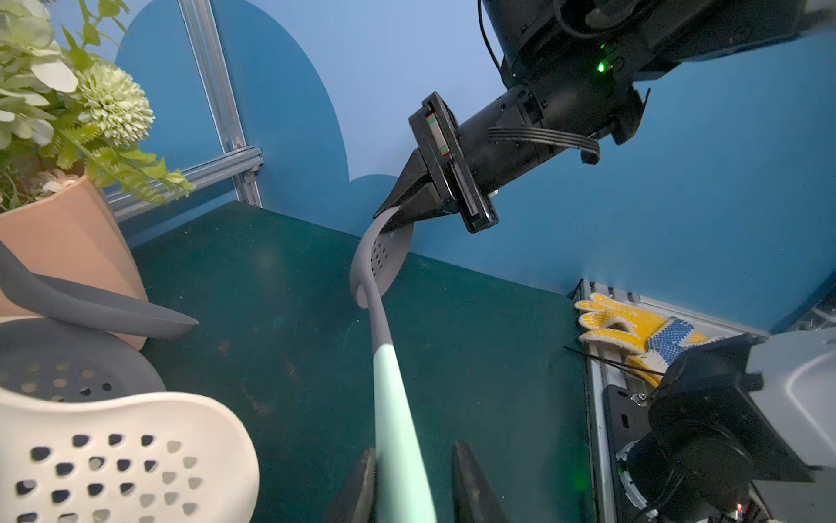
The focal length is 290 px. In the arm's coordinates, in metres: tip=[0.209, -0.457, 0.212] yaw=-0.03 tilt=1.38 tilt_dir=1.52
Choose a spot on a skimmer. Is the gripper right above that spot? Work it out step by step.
Skimmer: pixel (387, 367)
Going straight down, the gripper lands at: (412, 450)
Gap right in the image: about -0.011 m
Gap up in the image: about 0.027 m
Image right, in the arm's axes = (cos(yaw), sin(yaw)) = (cos(-0.03), sin(-0.03)) = (1.000, -0.030)
Image up, in the arm's axes = (-sin(yaw), cos(yaw)) = (0.030, 1.000)
Move = gap right * image right + gap up * image up = -0.011 * (1.000, -0.030) + 0.027 * (0.030, 1.000) = (-0.010, 0.027) m
Target = tip + move = (0.209, -0.457) + (-0.010, 0.027) = (0.199, -0.430) m
Length of the move = sqrt((-0.010)^2 + 0.027^2) = 0.029 m
Lined up (within 0.02 m)? 0.029 >= 0.02, so no
